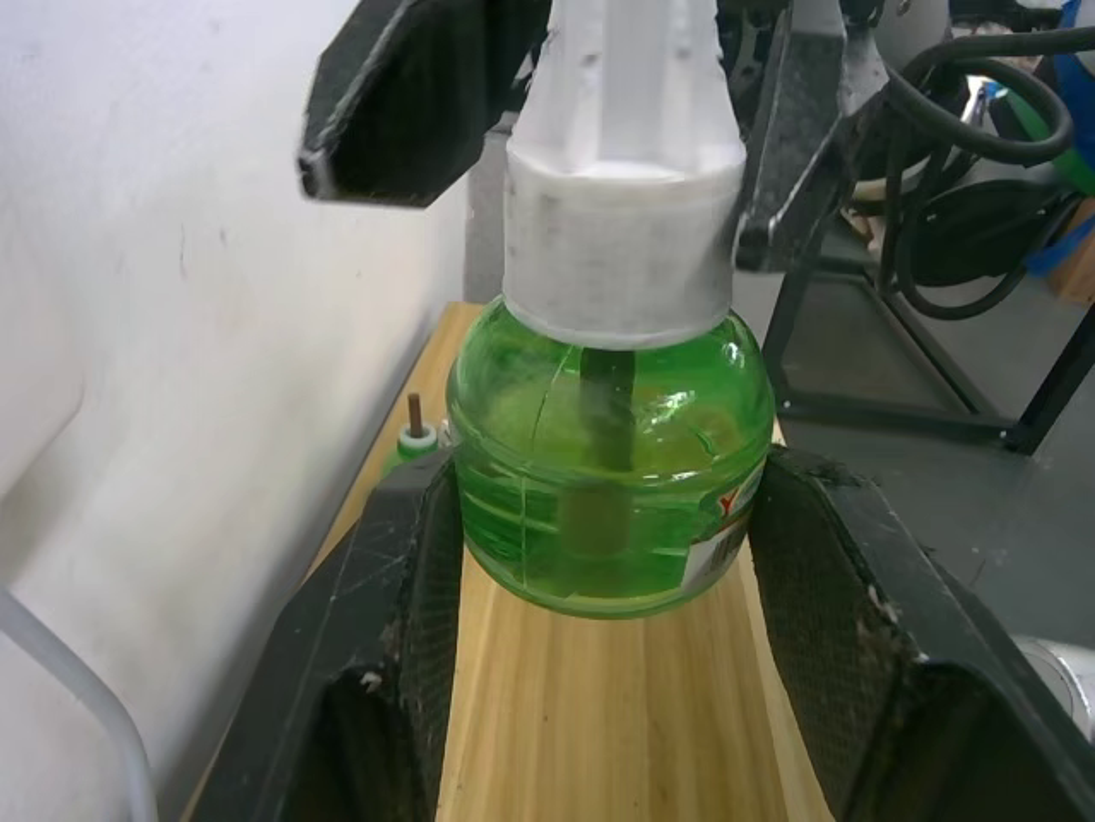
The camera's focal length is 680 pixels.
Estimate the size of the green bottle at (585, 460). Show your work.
True size ≈ 3.8 cm
Endpoints: (456, 452), (760, 472)
Size in the image = √((760 − 456)² + (472 − 452)²) = 305 px
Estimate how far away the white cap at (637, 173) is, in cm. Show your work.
True size ≈ 2.2 cm
Endpoints: (508, 170), (739, 176)
Size in the image = √((739 − 508)² + (176 − 170)²) = 231 px
Distance from the camera = focal length × true size ÷ size in the image = 680 × 2.2 ÷ 231 = 6.5 cm
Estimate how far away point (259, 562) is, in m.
0.354
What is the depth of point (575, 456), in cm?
7.7
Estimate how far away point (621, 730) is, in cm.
29.0
